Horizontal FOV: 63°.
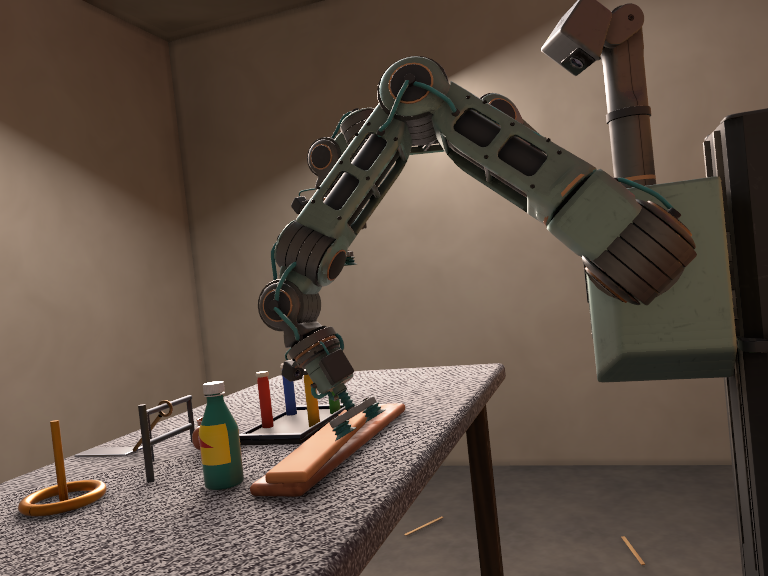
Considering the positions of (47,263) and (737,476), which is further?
(47,263)

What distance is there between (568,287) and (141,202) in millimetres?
2321

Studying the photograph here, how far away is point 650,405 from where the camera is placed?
3.054 meters

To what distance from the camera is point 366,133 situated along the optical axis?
847mm

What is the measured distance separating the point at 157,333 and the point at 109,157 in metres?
0.968

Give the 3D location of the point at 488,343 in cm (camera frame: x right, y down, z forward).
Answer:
(54.5, 29.0, 329.1)

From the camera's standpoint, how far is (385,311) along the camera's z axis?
11.368 ft

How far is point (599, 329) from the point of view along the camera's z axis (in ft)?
2.907

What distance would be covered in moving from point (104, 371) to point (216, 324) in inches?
32.69

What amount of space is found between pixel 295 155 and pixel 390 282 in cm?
91.4

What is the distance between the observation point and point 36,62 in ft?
9.453

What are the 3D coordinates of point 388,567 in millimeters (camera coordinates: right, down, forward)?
(16, 1016, 2292)

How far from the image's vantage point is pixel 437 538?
2494 millimetres

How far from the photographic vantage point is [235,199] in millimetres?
3729

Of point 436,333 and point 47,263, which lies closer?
point 47,263

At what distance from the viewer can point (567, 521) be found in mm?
2523

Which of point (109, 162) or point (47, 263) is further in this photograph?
point (109, 162)

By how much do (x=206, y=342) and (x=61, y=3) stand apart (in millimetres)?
1946

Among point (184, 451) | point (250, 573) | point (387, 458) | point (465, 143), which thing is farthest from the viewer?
point (184, 451)

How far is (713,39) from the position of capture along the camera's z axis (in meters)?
2.882

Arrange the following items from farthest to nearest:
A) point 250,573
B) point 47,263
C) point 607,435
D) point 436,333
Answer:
point 436,333
point 607,435
point 47,263
point 250,573

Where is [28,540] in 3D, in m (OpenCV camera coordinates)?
(-0.440, 0.313, 0.781)

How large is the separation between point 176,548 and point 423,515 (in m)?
2.191
